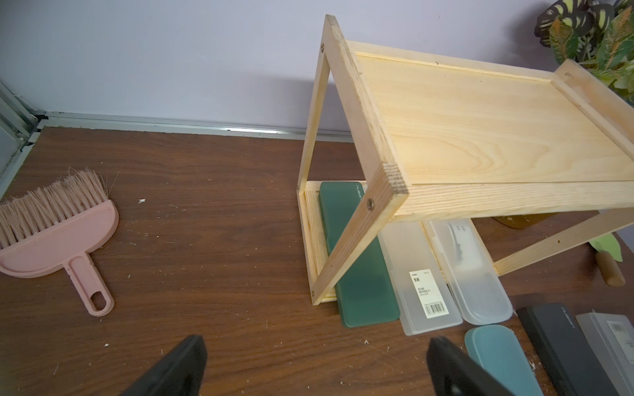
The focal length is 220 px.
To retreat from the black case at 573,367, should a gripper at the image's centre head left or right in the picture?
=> Left.
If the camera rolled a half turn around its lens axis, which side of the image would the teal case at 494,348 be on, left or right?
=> Left.
